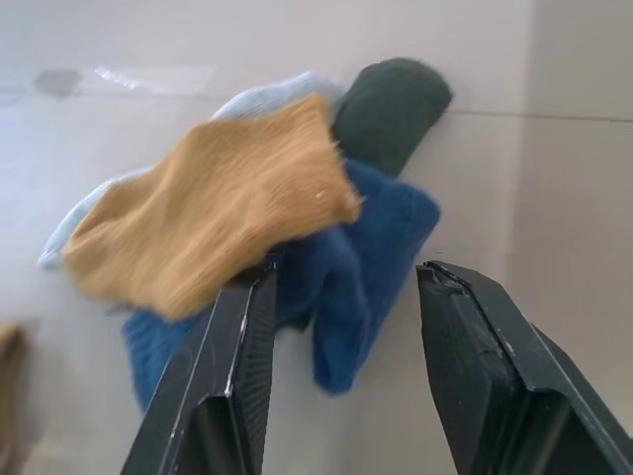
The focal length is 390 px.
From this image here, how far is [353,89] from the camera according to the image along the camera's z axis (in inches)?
6.87

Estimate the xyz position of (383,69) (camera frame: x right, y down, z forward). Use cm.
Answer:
(3.3, -7.7, 17.7)

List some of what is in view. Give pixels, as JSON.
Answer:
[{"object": "blue sock", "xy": [370, 257]}]

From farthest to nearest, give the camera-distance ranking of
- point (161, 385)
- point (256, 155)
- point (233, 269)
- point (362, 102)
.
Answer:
point (362, 102) > point (256, 155) > point (233, 269) > point (161, 385)

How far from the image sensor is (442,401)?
7.8 cm

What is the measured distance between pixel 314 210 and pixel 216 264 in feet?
0.083

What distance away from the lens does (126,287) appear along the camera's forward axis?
128 millimetres

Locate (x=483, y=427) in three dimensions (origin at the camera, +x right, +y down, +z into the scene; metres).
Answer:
(0.027, 0.031, 0.062)

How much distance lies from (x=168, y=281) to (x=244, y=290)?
0.039 m

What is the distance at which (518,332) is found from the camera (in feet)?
0.212

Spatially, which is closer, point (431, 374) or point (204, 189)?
point (431, 374)

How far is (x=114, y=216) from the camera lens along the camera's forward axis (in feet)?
0.491

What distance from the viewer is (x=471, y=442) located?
0.066 meters

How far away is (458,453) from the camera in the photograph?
70 millimetres

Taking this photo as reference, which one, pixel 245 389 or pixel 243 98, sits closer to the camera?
pixel 245 389

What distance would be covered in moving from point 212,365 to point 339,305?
55 mm

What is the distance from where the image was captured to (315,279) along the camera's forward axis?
0.108 m

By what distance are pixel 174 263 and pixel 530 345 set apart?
3.47 inches
